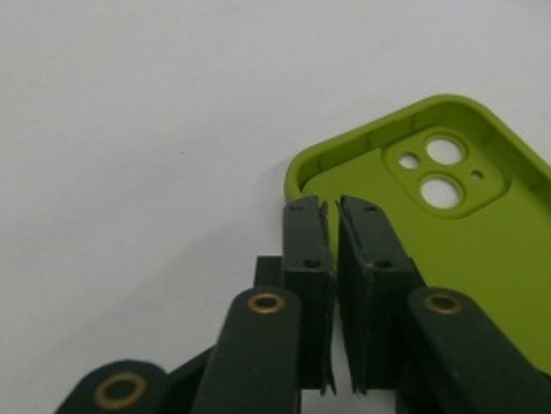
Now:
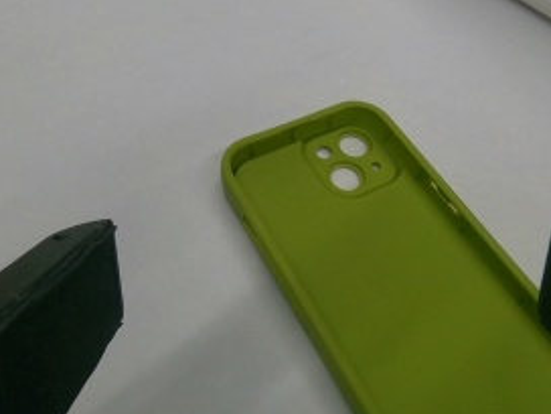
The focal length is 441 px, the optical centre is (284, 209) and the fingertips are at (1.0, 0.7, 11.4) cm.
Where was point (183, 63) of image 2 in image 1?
[226, 59]
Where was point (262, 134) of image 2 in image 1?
[334, 141]
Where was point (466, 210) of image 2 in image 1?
out of view
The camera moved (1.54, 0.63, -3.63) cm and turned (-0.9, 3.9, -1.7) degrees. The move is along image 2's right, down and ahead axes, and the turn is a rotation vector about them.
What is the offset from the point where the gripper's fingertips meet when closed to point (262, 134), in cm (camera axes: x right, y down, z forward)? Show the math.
Same point in image 1: (334, 141)
Lens distortion: small
Without the rotation = (334, 141) rotated by (0.9, -3.9, 1.7) degrees = (306, 135)
Parallax in x = 306 − 262 = 44 px
Pixels from centre = 306 − 284 = 22 px
Depth = (focal length × move right − pixels from centre × move ahead) / parallax = (441 × 1.54 − 22 × (-3.63)) / 44 = (679.14 − (-79.86)) / 44 = 759 / 44 = 17.2 cm
Right of the camera = (x − centre x) × depth / focal length = (262 − 284) × 17.2 / 441 = -0.9 cm
Down from the camera = (y − centre y) × depth / focal length = (134 − 209) × 17.2 / 441 = -2.9 cm
Offset = (right, down, depth) − fingertips = (-0.9, -2.9, 17.2) − (1.0, 0.7, 11.4) = (-1.9, -3.6, 5.8) cm
Is that point where the fingertips would close? no
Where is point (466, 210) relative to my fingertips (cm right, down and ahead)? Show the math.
Same point in image 1: out of view, so can't triangulate
Estimated depth ≈ 17.0 cm
Right of the camera = (x − centre x) × depth / focal length = (466 − 284) × 17.0 / 441 = 7.0 cm
Down from the camera = (y − centre y) × depth / focal length = (210 − 209) × 17.0 / 441 = 0.0 cm
Offset = (right, down, depth) − fingertips = (7.0, 0.0, 17.0) − (1.0, 0.7, 11.4) = (6.0, -0.7, 5.6) cm
Is that point where the fingertips would close? no
